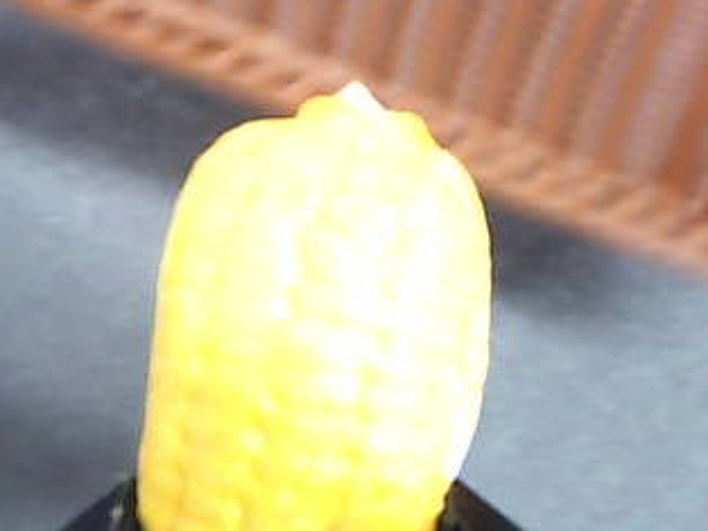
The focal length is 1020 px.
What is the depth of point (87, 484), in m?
0.368
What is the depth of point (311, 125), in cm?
11.3
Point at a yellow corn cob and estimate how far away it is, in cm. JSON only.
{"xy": [317, 373], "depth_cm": 10.1}
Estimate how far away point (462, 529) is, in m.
0.105
